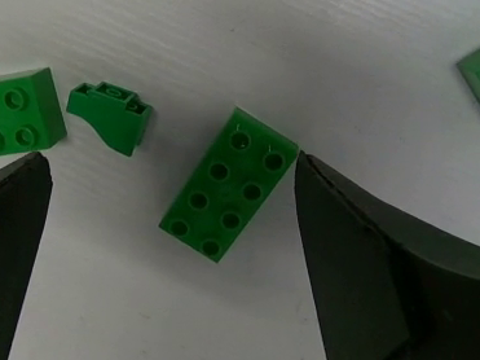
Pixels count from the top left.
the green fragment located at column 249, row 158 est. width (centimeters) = 3
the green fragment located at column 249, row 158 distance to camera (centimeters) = 21
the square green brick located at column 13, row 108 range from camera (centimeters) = 21
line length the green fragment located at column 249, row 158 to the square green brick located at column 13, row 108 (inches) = 4
